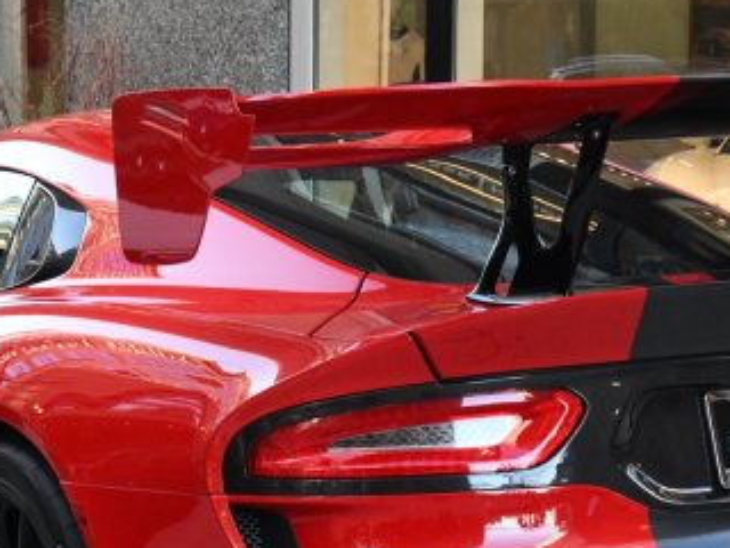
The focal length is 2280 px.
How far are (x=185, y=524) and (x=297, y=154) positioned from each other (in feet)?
2.60

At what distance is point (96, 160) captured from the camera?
4.57m

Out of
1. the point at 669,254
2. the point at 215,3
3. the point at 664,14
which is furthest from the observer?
the point at 215,3

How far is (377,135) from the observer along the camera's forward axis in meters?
4.31

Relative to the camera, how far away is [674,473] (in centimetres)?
380

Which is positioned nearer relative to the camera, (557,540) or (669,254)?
(557,540)

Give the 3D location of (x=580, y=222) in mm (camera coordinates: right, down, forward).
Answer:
(356, -84, 3797)

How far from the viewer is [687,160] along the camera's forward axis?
9.41 metres

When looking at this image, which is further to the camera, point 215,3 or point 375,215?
point 215,3

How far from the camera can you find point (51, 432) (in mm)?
3978

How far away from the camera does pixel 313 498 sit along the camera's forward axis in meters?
3.61

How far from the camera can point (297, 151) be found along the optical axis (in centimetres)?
417

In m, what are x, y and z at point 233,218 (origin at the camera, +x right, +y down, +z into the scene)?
(-0.24, -0.10, 4.21)

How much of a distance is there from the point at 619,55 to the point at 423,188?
5948 mm

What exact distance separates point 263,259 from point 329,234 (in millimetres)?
132

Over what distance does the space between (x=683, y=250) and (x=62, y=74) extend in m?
8.45

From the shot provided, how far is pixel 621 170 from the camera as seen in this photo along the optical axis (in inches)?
190

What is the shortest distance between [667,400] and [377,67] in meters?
7.56

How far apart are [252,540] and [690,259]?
3.80ft

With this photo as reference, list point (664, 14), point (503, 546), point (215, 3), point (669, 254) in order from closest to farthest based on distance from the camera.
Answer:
point (503, 546) → point (669, 254) → point (664, 14) → point (215, 3)

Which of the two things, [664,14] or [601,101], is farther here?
[664,14]

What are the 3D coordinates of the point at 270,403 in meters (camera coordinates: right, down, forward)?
(-0.15, 0.21, 3.66)

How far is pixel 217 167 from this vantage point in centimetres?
359
